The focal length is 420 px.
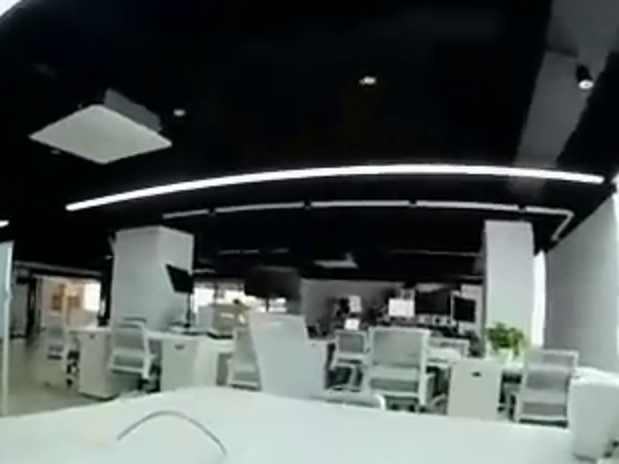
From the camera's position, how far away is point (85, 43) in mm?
2478

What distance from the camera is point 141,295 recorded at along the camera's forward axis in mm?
4587

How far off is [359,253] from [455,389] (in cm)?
272.7

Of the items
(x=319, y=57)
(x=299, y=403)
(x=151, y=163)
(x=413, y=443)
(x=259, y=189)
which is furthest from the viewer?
(x=259, y=189)

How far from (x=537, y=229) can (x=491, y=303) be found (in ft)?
4.36

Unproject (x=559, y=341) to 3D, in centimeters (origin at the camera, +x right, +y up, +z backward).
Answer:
(343.1, -116.1, -481.5)

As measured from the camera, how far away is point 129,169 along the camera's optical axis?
4.48 metres

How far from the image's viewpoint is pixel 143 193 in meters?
4.51

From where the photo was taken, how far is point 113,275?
15.035 ft

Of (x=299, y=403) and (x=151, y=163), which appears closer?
(x=299, y=403)

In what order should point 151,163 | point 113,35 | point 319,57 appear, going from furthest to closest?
point 151,163 → point 319,57 → point 113,35

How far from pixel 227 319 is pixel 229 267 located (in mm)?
735

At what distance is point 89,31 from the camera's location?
2.37 m

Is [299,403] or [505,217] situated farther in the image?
[505,217]

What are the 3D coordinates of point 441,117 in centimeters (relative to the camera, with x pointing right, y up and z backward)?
(122.5, 107.7, -362.9)

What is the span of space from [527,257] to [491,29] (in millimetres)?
3707

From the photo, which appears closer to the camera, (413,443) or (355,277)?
(413,443)

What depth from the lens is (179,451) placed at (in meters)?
0.55

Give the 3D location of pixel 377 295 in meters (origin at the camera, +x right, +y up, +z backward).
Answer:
(0.856, -0.749, -5.188)

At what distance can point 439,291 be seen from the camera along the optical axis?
17.226ft

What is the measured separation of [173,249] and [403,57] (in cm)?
345.4

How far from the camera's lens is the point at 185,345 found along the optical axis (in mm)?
3555

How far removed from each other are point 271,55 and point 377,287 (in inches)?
126.70
